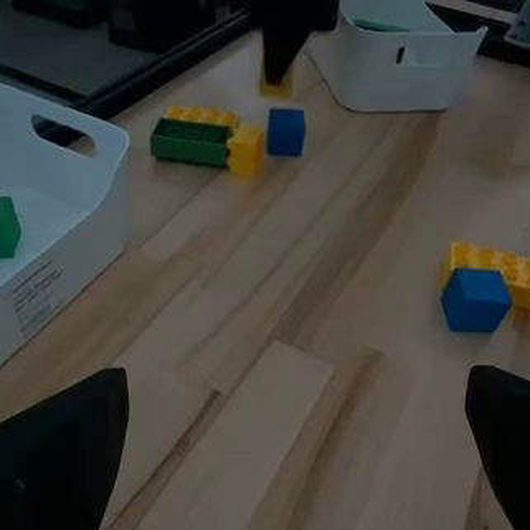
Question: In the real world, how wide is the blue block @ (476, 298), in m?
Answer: Approx. 0.042 meters.

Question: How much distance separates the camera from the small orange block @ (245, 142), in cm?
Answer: Approx. 43.2 centimeters.

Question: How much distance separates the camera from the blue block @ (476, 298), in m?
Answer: Approx. 0.328 meters.

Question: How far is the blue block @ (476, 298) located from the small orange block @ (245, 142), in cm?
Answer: Approx. 21.8 centimeters.

